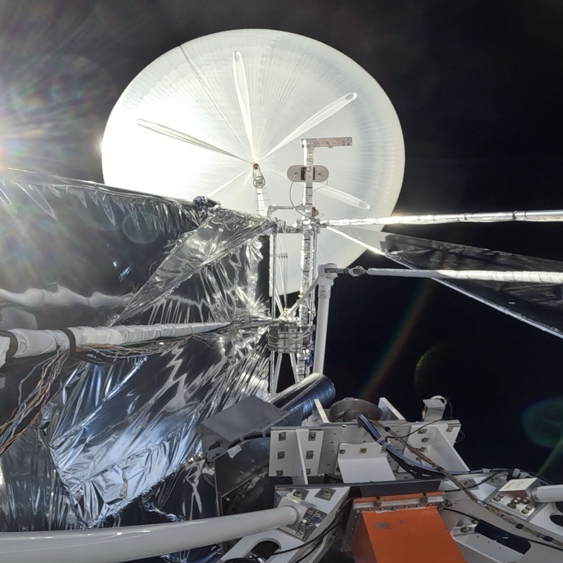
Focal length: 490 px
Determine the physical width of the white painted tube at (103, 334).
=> 8.6 cm
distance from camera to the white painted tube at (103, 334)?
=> 261.3 cm
